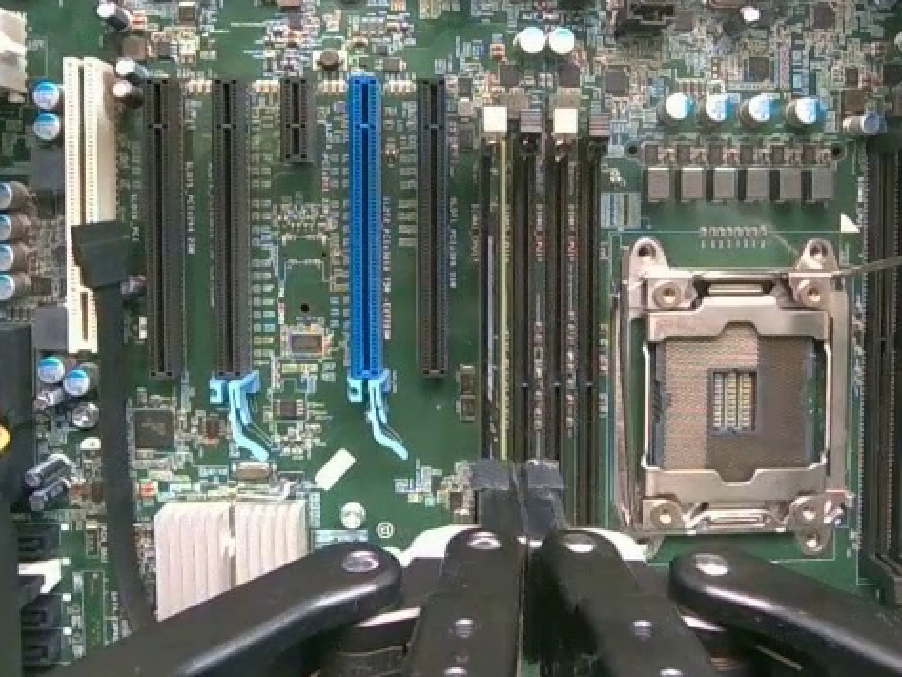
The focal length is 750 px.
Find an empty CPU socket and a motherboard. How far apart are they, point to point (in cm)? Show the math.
Empty CPU socket: pixel (737, 388), depth: about 24.0 cm
Motherboard: pixel (336, 16), depth: about 23.2 cm
Gap across the image: about 17.2 cm
Depth gap = 24.0 - 23.2 = 0.8 cm
Straight-line distance = sqrt(gap across the image^2 + depth gap^2) = sqrt(17.2^2 + 0.8^2) = 17.2 cm
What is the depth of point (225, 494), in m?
0.236
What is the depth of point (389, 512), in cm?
23.8
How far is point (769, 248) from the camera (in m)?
0.240
